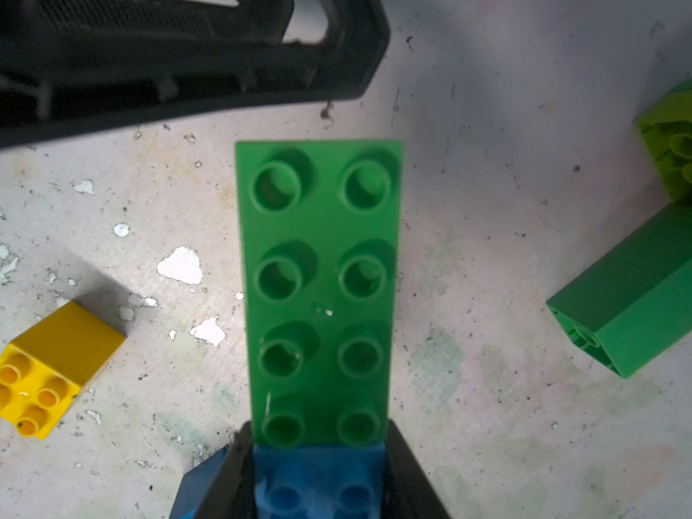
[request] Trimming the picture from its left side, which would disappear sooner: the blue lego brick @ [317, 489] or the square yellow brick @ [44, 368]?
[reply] the square yellow brick
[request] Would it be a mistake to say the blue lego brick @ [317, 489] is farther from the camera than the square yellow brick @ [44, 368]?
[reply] yes
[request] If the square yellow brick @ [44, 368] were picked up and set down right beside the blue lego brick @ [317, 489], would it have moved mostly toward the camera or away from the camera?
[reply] toward the camera
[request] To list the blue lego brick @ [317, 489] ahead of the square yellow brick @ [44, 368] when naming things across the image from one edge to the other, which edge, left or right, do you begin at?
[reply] right
